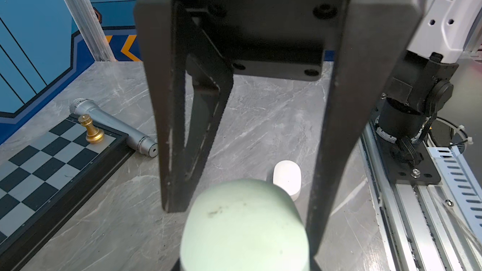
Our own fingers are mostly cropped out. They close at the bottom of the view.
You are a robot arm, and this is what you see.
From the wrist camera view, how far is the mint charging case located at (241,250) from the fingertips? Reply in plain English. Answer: Measured at the fingertips, my distance to the mint charging case located at (241,250) is 2.7 cm.
